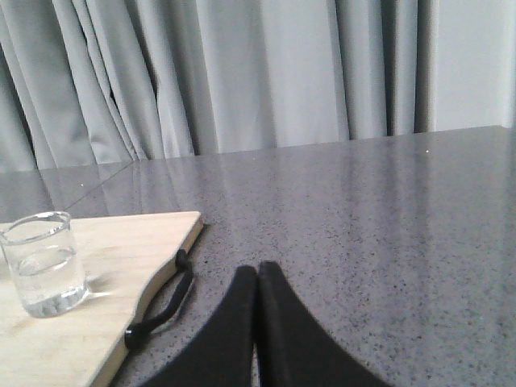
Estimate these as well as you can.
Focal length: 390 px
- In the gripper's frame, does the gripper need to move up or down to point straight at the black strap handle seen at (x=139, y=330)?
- Move the gripper down.
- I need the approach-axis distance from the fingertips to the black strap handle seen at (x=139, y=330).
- About 110 mm along the axis.
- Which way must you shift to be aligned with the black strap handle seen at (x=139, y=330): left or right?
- Left for the black strap handle seen at (x=139, y=330).
